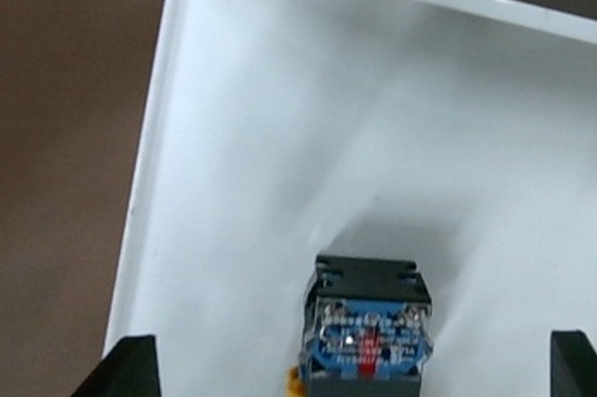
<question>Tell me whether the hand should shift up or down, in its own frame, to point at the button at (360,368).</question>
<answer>Down.</answer>
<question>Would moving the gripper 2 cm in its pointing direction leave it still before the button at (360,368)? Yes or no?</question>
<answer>Yes.</answer>
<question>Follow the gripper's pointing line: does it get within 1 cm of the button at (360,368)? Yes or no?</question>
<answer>No.</answer>
